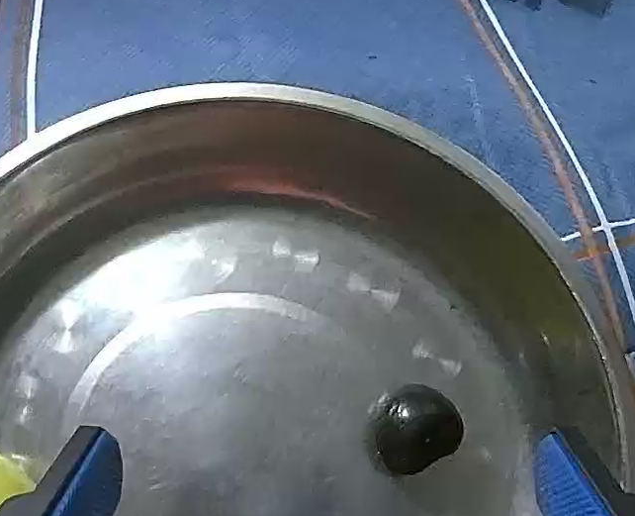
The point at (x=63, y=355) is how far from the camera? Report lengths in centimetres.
18.4
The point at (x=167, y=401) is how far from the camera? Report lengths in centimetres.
18.3
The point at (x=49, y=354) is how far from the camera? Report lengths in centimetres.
18.4
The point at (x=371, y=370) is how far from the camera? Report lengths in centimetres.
19.2
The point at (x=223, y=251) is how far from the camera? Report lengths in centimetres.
20.2
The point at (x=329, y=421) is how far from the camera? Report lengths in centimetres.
18.5
